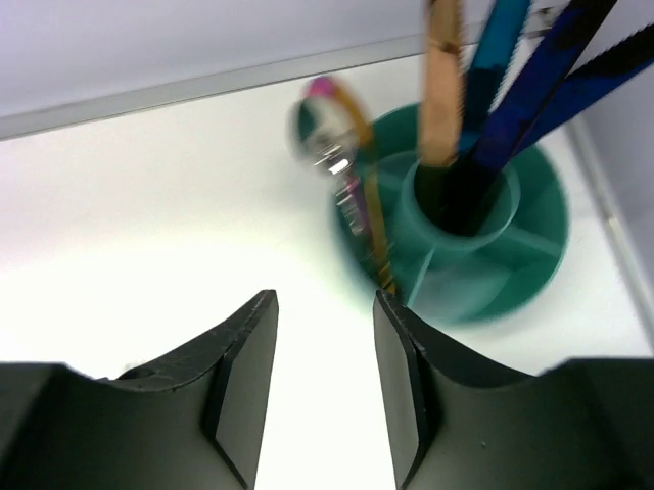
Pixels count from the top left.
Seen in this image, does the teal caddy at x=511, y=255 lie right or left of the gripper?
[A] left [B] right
B
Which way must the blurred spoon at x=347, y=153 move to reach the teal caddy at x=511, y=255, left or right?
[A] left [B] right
B
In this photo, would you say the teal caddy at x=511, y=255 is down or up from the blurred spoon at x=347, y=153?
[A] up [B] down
B
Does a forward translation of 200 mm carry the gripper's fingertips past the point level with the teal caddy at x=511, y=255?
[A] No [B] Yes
B
